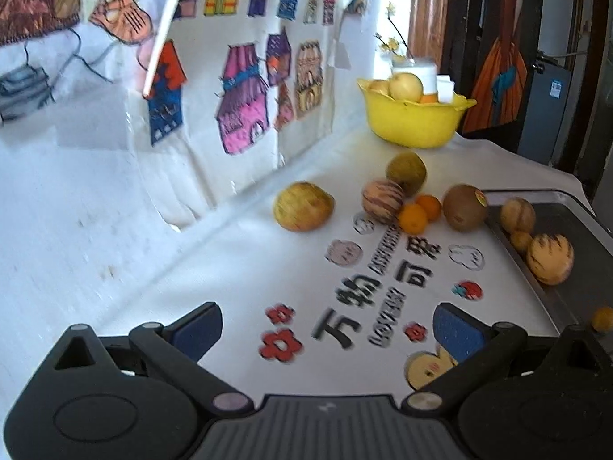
Does the striped melon have a width above 6.2 centimeters?
A: Yes
B: No
=> B
Check this for me: is the yellow apple narrower than 3 centimeters?
A: Yes
B: No
=> B
hey, quick one: which side does the yellow bowl at (414,121) need to scoot toward to be centred horizontally in the picture?
A: right
B: left
=> B
Going from the yellow bowl at (414,121) to the striped melon at (383,201), what are the camera-frame left/right, up/down and forward/back distances?
A: right by 8 centimeters, up by 15 centimeters, back by 17 centimeters
B: left by 8 centimeters, up by 15 centimeters, back by 17 centimeters
C: right by 8 centimeters, down by 15 centimeters, back by 17 centimeters
D: left by 8 centimeters, down by 15 centimeters, back by 17 centimeters
=> D
The yellow bowl at (414,121) needs to end up where the kiwi at (464,208) is; how far left/right, up/down and forward/back should it go by the camera's axes?
A: right by 1 centimeter, down by 15 centimeters, back by 17 centimeters
B: right by 1 centimeter, up by 15 centimeters, back by 17 centimeters
=> A
left or right: which way does the green-brown pear go to reach the yellow apple?
A: right
B: left
=> B
The direction from the grey metal tray at (593,291) to the kiwi in the image: down or up?
A: up
B: down
=> A
